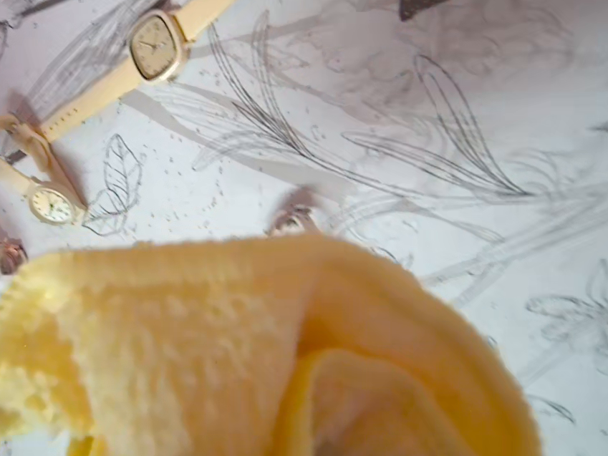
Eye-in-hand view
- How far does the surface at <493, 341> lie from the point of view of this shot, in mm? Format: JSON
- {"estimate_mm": 222}
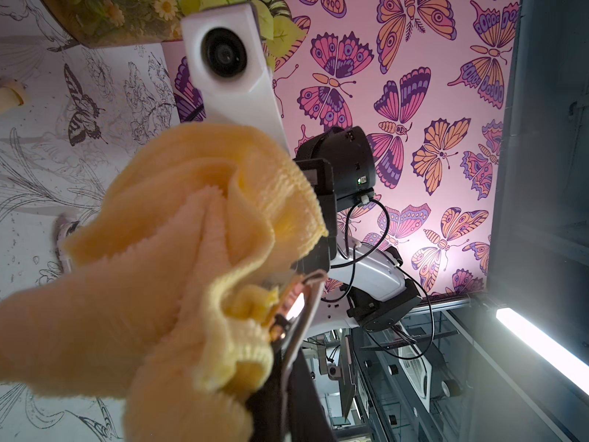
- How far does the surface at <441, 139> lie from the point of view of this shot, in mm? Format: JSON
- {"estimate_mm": 739}
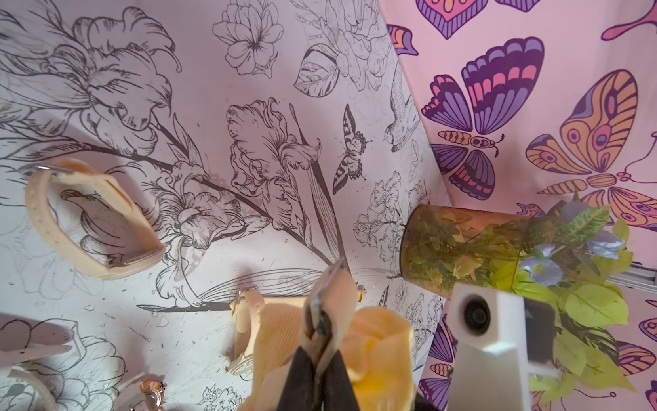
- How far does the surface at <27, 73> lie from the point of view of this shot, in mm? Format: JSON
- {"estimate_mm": 128}
